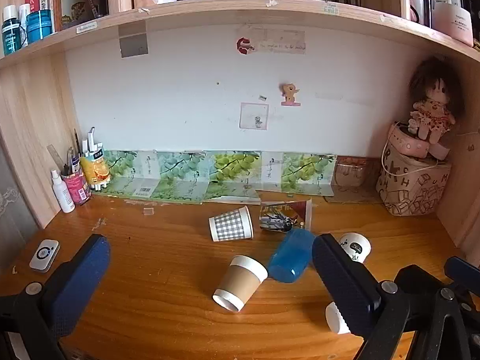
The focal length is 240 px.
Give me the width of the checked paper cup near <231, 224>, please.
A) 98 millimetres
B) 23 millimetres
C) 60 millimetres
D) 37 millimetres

C

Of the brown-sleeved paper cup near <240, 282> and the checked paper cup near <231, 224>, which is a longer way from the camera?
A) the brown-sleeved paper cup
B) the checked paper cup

B

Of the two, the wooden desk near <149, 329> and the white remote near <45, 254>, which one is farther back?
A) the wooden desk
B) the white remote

B

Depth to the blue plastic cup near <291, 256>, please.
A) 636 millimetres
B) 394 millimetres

B

